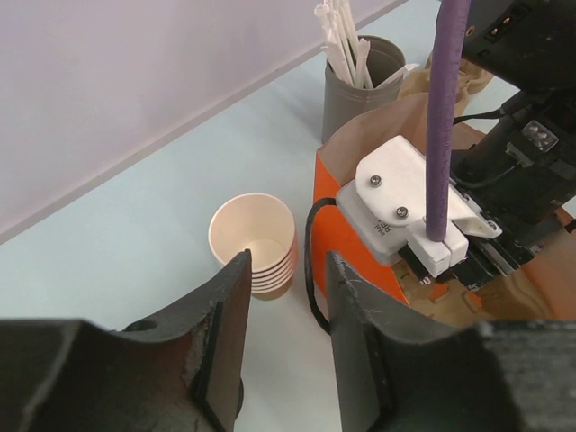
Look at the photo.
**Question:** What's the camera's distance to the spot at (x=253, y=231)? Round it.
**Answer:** Close to 0.43 m.

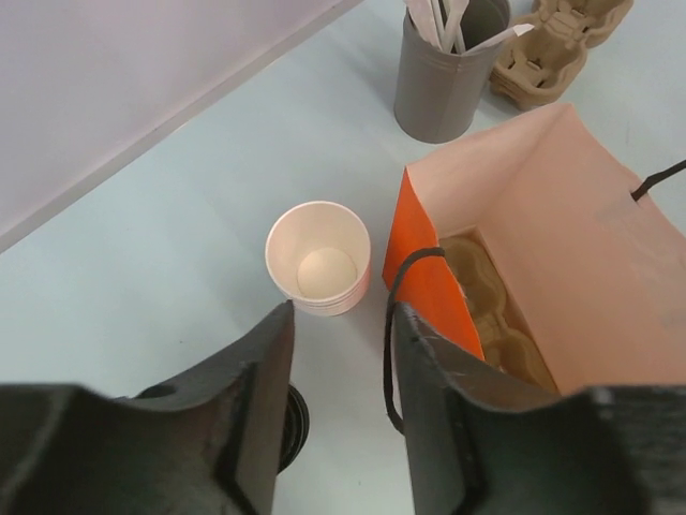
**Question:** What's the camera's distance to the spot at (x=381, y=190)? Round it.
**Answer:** Close to 0.53 m.

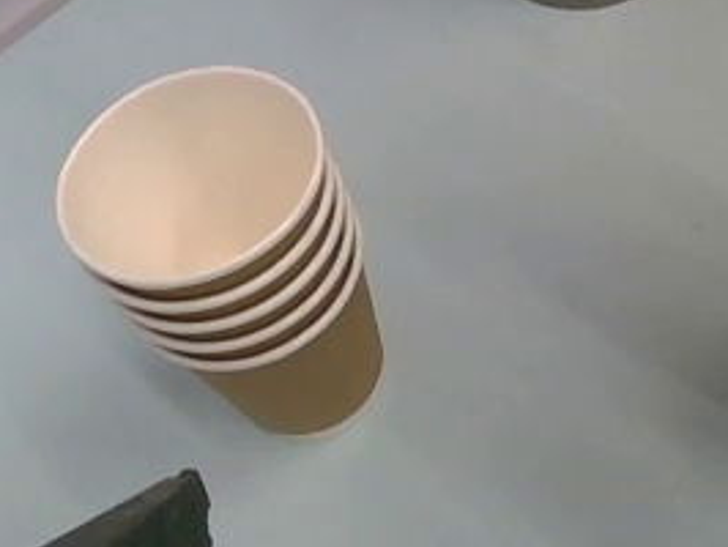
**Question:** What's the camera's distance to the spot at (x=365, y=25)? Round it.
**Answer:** Close to 0.57 m.

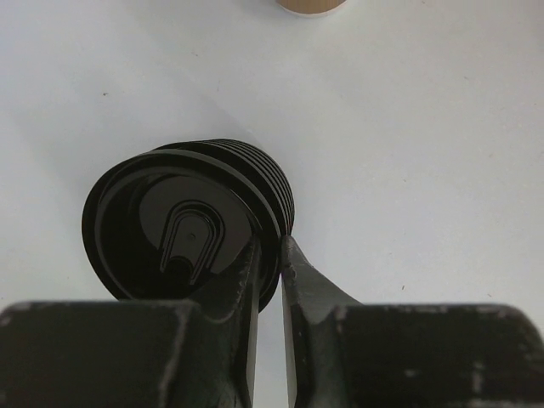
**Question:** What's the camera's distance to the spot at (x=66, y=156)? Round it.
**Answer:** Close to 0.24 m.

